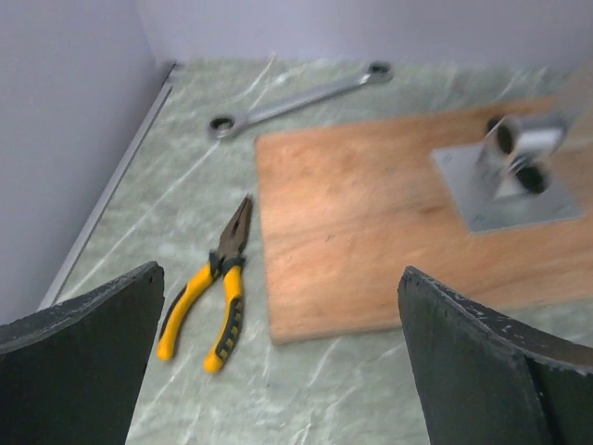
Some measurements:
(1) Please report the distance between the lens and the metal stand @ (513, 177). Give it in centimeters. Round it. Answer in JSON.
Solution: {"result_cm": 32}
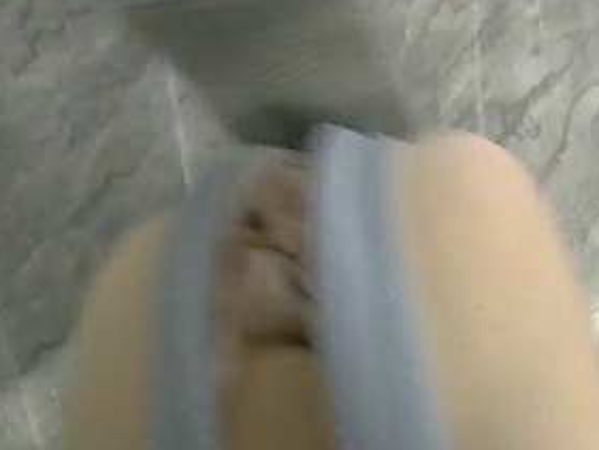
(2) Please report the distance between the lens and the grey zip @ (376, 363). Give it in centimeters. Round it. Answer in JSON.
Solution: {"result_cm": 8}
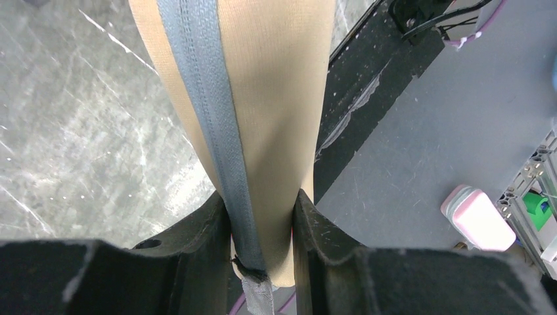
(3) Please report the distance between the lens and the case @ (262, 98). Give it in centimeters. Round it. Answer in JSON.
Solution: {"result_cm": 8}
